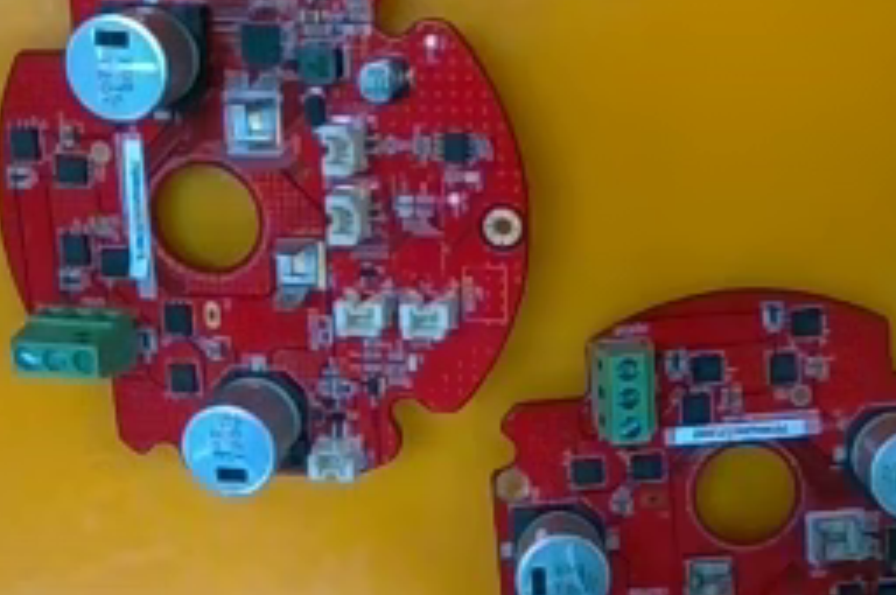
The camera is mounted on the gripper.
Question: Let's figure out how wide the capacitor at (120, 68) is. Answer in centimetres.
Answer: 1.9 centimetres.

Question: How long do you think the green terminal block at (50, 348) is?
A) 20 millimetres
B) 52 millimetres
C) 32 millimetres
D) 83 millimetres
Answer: A) 20 millimetres

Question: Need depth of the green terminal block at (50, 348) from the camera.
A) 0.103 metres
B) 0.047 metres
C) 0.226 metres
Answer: C) 0.226 metres

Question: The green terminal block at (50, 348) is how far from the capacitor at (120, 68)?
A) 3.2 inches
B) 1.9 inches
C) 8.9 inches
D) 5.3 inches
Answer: B) 1.9 inches

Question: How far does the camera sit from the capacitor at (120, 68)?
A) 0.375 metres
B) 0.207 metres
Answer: B) 0.207 metres

